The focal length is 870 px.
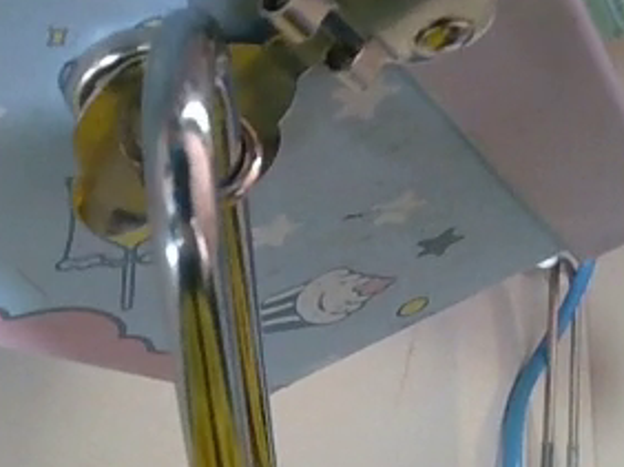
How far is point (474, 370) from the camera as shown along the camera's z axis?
15.44 inches

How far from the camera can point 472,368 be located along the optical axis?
390 mm

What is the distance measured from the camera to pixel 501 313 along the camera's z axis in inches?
17.10

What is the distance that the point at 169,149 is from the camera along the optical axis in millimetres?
61

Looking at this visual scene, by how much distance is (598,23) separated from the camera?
1.047 feet

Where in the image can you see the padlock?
(206, 297)

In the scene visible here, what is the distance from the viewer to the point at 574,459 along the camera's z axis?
0.489 metres

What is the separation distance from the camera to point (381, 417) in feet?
0.986
